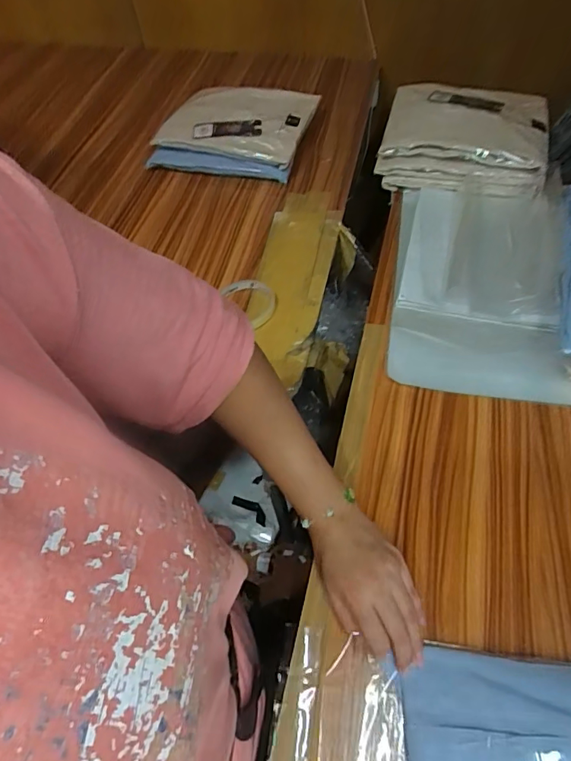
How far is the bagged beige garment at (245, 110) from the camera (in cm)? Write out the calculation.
Opposite edges: (150, 144), (320, 96)
Real size ≈ 31.6 cm
Size in the image = √((320 − 150)² + (144 − 96)²) = 177 px
Focal length ≈ 470 px
Depth = focal length × real size / size in the image = 470 × 31.6 / 177 = 83.9 cm
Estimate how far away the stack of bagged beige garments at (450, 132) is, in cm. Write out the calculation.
Opposite edges: (382, 136), (548, 143)
Real size ≈ 27.3 cm
Size in the image = √((548 − 382)² + (143 − 136)²) = 166 px
Depth = focal length × real size / size in the image = 470 × 27.3 / 166 = 77.3 cm
